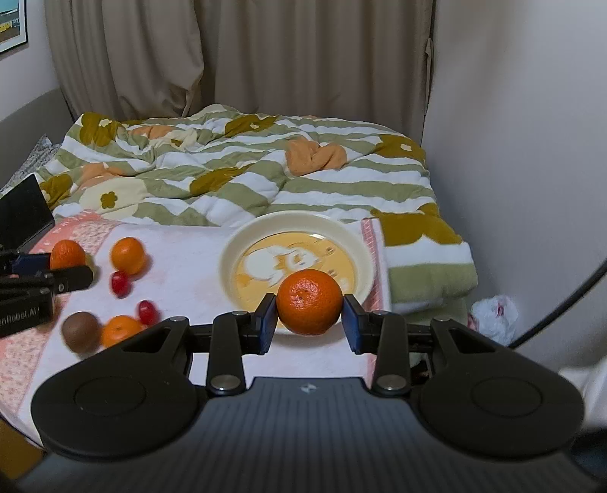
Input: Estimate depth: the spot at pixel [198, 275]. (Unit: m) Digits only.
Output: 0.373
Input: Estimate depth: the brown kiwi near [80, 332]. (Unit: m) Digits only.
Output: 0.253
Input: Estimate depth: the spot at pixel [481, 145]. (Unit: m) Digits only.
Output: 0.762
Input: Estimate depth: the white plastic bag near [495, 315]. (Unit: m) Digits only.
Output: 0.597
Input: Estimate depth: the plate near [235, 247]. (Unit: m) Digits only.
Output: 0.384
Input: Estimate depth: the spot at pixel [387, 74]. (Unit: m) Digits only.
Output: 1.228
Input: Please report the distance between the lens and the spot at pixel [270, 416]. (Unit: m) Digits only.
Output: 0.046
